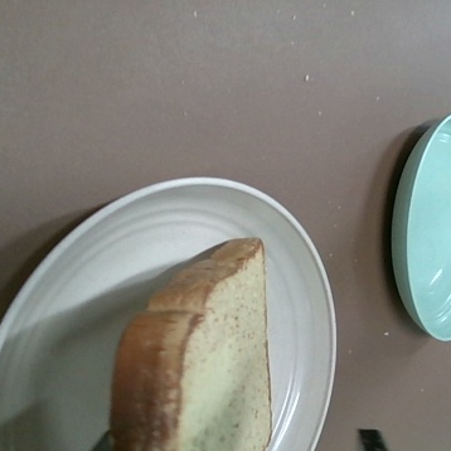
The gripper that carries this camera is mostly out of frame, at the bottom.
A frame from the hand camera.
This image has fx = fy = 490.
How far off is the plate @ column 39, row 406 from the fingertips in each gripper direction in metres? Positive means right and up and forward. -> -0.079, 0.007, 0.019
